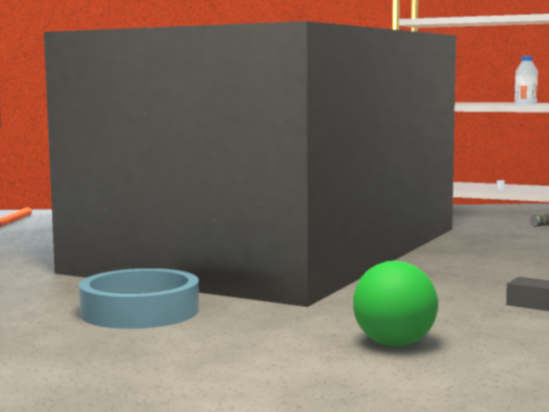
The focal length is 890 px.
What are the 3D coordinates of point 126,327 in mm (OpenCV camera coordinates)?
(-107, 88, 643)

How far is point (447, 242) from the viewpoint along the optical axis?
3.132 feet

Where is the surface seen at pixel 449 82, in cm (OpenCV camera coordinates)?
(19.2, -13.6, 98.4)

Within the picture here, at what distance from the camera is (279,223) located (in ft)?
2.298

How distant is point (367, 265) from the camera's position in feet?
2.639

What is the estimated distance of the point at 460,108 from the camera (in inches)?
94.69

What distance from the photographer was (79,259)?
0.803 metres

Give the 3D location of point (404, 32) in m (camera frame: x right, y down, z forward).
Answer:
(0.124, -0.166, 0.851)

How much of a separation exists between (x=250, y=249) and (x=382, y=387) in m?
0.222

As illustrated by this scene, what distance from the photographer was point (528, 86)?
7.914ft

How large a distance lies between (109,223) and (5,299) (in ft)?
0.366

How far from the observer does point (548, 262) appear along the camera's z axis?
0.851 m

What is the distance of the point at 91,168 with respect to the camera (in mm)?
782

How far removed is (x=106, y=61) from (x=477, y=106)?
69.77 inches

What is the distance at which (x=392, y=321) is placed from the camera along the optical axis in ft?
1.877

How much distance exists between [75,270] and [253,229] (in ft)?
0.634
